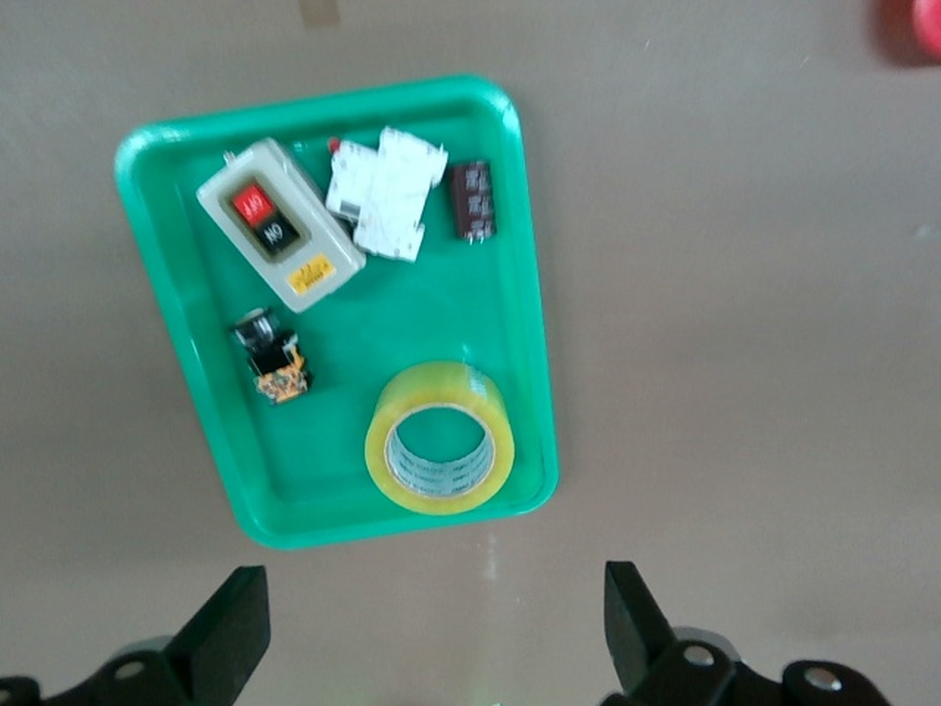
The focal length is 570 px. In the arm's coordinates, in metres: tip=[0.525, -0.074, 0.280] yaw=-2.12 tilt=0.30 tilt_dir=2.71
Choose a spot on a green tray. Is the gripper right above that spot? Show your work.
Green tray: at (465, 305)
Going straight down, the gripper lands at: (446, 297)
Offset right in the image ≈ 0.014 m
Offset up in the image ≈ -0.006 m
Image right, in the arm's axes = (cos(yaw), sin(yaw)) = (cos(-2.12), sin(-2.12)) = (-0.522, -0.853)
Image up, in the arm's axes = (-sin(yaw), cos(yaw)) = (0.853, -0.522)
Move = offset right * image right + offset up * image up = 0.014 * (-0.522, -0.853) + (-0.006) * (0.853, -0.522) = (-0.012, -0.009) m
New position = tip + move = (0.525, -0.074) + (-0.012, -0.009) = (0.513, -0.083) m
Length of the move = sqrt((-0.012)^2 + (-0.009)^2) = 0.015 m
Lined up (within 0.02 m)? 0.015 < 0.02, so yes
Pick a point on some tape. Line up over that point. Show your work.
Tape: at (427, 486)
Going straight down, the gripper lands at: (446, 297)
Offset right in the image ≈ -0.020 m
Offset up in the image ≈ -0.141 m
Image right, in the arm's axes = (cos(yaw), sin(yaw)) = (cos(-2.12), sin(-2.12)) = (-0.522, -0.853)
Image up, in the arm's axes = (-sin(yaw), cos(yaw)) = (0.853, -0.522)
Move = offset right * image right + offset up * image up = -0.020 * (-0.522, -0.853) + (-0.141) * (0.853, -0.522) = (-0.110, 0.091) m
New position = tip + move = (0.525, -0.074) + (-0.110, 0.091) = (0.415, 0.017) m
Length of the move = sqrt((-0.110)^2 + 0.091^2) = 0.143 m
Lined up before the move (within 0.02 m)? 0.143 >= 0.02, so no
